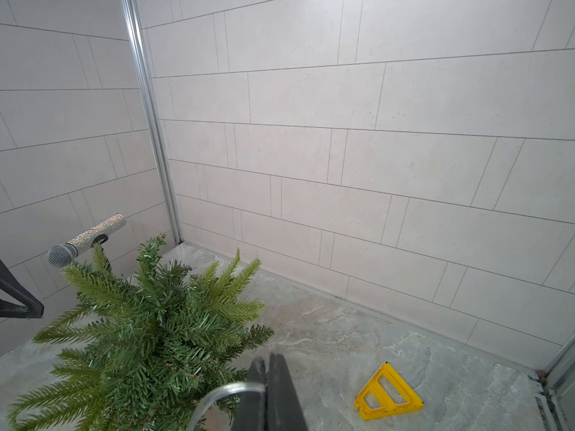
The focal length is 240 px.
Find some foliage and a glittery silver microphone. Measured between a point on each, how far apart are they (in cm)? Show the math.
Foliage: at (166, 336), depth ≈ 31.3 cm
Glittery silver microphone: at (63, 253), depth ≈ 55.5 cm
Difference in the image plane ≈ 34.7 cm
Depth difference = 55.5 − 31.3 = 24.2 cm
Straight-line distance = √(difference in the image plane² + depth difference²) = √(34.7² + 24.2²) = 42.3 cm
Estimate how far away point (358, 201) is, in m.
0.62
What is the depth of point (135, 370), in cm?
27.5
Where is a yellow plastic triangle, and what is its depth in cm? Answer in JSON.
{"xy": [413, 404], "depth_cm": 47.6}
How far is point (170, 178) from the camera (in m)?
0.95
